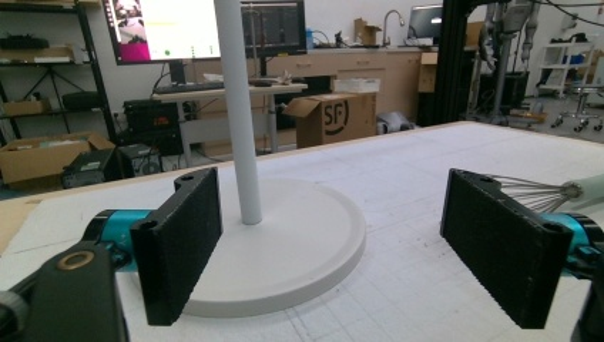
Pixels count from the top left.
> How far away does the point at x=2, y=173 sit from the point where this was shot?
201 centimeters
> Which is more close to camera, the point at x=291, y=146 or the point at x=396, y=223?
the point at x=396, y=223
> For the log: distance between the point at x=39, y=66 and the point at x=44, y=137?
57 centimeters
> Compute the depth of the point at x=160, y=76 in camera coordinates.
281 centimeters
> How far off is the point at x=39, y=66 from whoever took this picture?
243 centimeters
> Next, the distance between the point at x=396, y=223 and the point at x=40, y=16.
322 centimeters
